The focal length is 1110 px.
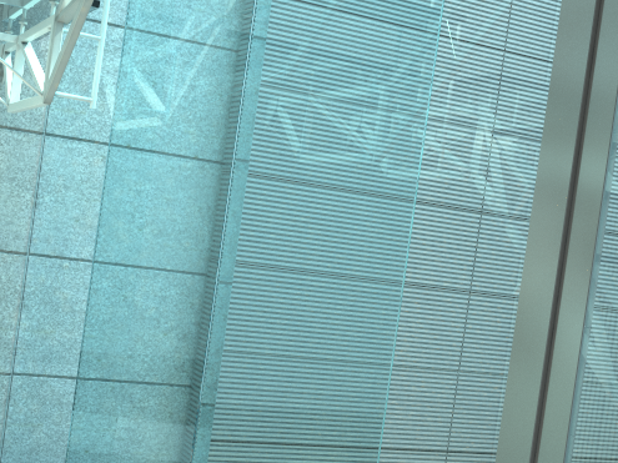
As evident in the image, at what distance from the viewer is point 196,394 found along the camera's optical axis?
2011 mm

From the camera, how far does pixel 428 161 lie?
1.35m

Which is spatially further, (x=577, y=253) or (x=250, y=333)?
(x=250, y=333)

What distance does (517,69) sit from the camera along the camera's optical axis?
120 cm

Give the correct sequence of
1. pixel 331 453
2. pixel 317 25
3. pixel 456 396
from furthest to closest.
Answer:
pixel 317 25 > pixel 331 453 > pixel 456 396

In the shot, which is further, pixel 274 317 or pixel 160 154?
pixel 160 154

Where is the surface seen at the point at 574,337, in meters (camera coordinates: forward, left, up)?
(1.04, -0.25, -0.10)

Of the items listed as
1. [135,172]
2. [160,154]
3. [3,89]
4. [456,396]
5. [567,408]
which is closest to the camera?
[567,408]

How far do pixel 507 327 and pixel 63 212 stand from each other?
230cm

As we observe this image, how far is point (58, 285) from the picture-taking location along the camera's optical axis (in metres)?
3.20

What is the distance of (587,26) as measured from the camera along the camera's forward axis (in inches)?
42.6

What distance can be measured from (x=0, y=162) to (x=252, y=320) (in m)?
2.10

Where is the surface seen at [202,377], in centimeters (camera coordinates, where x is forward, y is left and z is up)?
(199, 19, -26)

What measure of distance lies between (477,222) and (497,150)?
0.08 m

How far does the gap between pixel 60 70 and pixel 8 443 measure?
1.43m

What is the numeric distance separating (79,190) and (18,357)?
79 centimetres

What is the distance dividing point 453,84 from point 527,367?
0.39m

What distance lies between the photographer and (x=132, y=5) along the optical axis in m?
2.81

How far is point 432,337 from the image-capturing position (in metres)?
1.29

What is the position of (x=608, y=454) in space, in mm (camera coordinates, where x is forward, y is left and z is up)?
(981, -269, -201)

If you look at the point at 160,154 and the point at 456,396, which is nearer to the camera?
the point at 456,396

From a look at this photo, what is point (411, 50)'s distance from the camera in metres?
1.43

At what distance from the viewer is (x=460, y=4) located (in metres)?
1.33
